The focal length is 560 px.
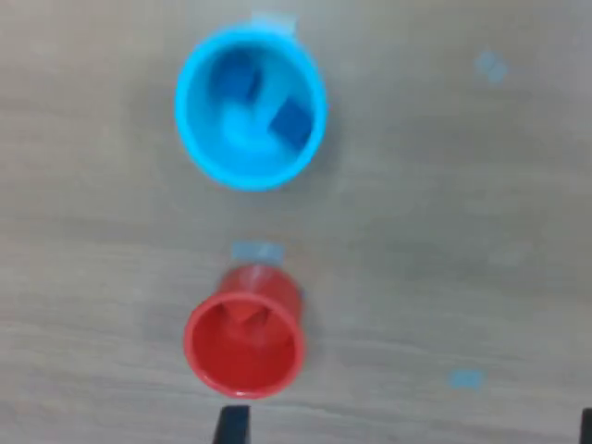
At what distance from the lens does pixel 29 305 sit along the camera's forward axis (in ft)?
1.739

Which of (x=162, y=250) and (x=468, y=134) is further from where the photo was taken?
(x=162, y=250)

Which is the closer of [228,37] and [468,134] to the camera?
[228,37]

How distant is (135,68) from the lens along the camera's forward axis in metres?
0.436

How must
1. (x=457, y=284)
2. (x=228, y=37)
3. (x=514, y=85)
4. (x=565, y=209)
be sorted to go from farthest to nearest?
(x=457, y=284) → (x=565, y=209) → (x=514, y=85) → (x=228, y=37)

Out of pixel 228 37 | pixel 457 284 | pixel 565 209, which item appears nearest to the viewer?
pixel 228 37

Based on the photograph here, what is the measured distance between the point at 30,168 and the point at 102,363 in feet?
0.647

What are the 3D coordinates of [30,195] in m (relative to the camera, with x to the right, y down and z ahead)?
(-0.226, -0.024, 0.487)

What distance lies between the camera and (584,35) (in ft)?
1.301

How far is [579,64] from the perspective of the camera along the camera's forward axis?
0.405 metres

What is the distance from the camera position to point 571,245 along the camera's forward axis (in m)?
0.457

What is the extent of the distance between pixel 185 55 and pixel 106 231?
0.169 metres

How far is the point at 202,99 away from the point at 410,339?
274 mm

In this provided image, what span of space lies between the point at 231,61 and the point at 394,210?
0.567ft

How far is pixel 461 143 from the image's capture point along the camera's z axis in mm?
434

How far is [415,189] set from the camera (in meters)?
0.451

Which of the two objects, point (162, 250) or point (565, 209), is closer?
point (565, 209)

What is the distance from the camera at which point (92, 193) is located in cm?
48.0

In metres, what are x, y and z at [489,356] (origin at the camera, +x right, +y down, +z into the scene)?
(0.172, 0.117, 0.503)

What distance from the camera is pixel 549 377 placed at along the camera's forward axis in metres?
0.505

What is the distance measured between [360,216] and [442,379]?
176 millimetres

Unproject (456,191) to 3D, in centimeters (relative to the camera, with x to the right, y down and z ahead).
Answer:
(12.8, -2.6, 44.9)

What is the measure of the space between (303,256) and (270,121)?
121 mm
